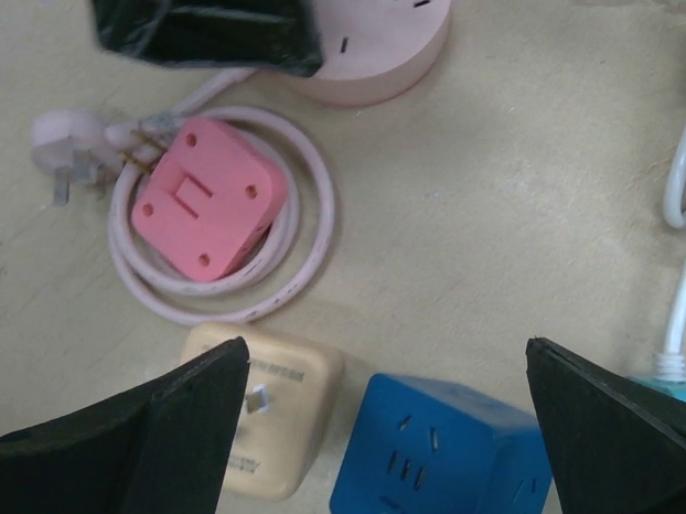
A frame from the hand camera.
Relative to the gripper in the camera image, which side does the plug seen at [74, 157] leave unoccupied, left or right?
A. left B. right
B.

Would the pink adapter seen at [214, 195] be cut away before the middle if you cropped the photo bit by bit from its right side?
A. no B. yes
A.

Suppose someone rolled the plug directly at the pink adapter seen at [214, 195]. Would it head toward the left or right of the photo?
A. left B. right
B.

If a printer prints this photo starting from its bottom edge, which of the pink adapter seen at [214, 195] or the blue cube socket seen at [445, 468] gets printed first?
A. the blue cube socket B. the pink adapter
A.

